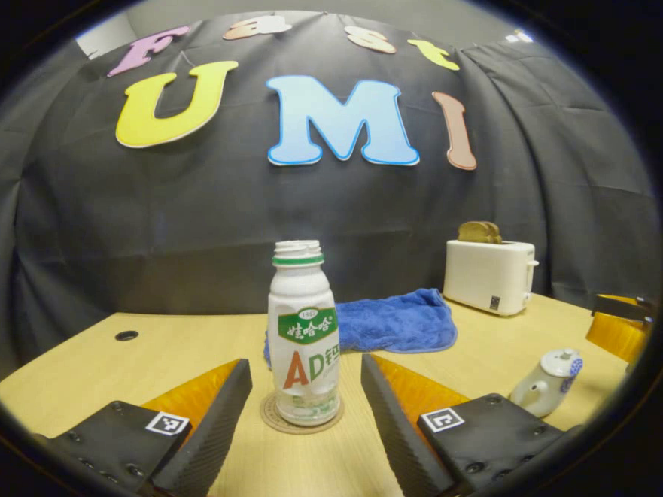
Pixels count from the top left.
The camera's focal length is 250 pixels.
From the viewpoint of this photo, point [141, 156] is 35.6 cm away.
The Euclidean distance from point [265, 140] to the bench at pixel [156, 350] measures 50.7 cm.
Along the camera's viewing axis, the bench at pixel [156, 350] is 29.6 cm out.
Measured from the camera, the coaster at pixel [275, 421] is 17.5 cm away.
Point [371, 100] is at a depth of 47.2 cm.
Out of point [405, 172] and point [265, 140], closest to the camera is point [265, 140].
The direct distance between the coaster at pixel [275, 421] and point [206, 283] works out to 36.6 cm.
